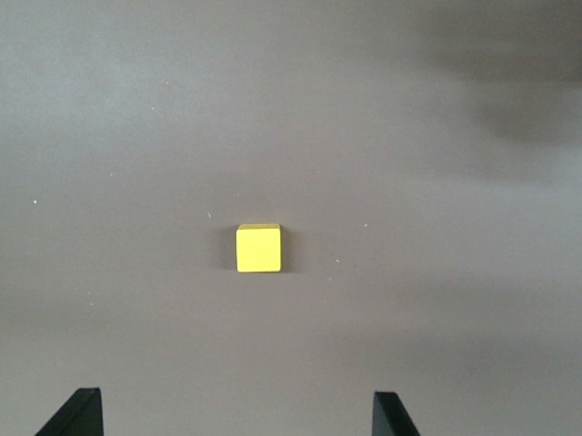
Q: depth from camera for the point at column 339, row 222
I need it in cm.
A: 57 centimeters
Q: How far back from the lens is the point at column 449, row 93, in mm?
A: 547 millimeters
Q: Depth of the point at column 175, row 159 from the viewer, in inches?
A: 22 inches
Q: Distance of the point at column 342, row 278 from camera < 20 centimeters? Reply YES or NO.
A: NO
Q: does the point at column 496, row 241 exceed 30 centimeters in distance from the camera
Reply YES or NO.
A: YES
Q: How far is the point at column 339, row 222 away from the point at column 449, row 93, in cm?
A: 20 centimeters
